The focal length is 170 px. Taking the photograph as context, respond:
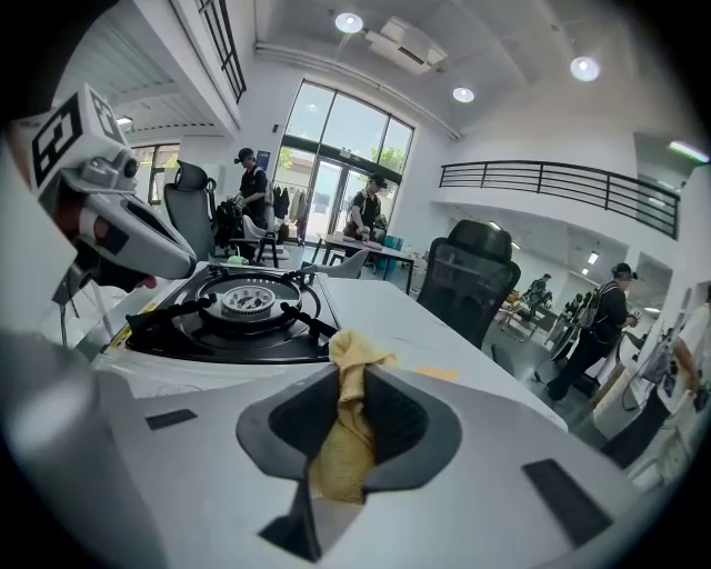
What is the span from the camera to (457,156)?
12.833ft

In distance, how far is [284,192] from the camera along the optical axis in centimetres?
348.8

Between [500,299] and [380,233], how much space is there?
341.8 cm

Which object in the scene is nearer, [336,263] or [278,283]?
[278,283]

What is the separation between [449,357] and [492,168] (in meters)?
5.187

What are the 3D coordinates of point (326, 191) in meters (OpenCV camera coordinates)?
(-0.755, -2.470, 4.138)

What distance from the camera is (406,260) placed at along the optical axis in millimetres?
1818

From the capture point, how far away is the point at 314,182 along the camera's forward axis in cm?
393.6

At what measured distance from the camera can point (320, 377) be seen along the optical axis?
3.24 inches

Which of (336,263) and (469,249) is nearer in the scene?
(469,249)

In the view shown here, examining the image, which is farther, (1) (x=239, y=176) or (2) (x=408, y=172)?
(2) (x=408, y=172)

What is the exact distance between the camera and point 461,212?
4.650 metres

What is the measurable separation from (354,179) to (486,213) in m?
3.727

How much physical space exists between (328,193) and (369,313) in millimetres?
4574

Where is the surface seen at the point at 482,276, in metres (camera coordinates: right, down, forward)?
(0.681, -0.041, 0.765)

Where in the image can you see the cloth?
[344,427]

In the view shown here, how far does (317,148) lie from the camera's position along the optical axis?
3519mm

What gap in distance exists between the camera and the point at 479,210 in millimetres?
3719
